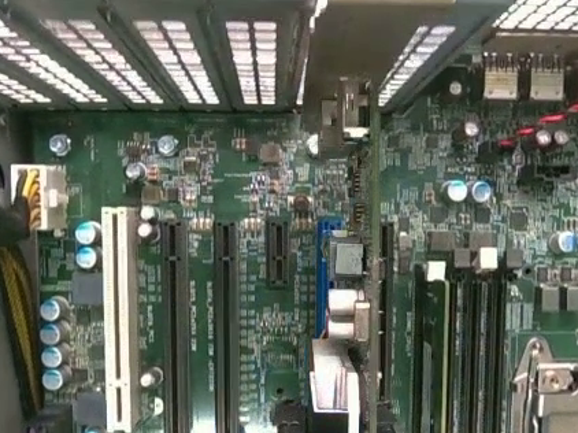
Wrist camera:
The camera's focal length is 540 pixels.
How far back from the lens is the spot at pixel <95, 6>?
11.5 centimeters

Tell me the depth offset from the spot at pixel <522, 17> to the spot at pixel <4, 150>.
3.2 centimeters

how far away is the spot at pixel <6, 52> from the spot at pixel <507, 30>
15.3 centimeters

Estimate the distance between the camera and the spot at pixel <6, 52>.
14.6 centimeters

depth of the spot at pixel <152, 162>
21.6 centimeters

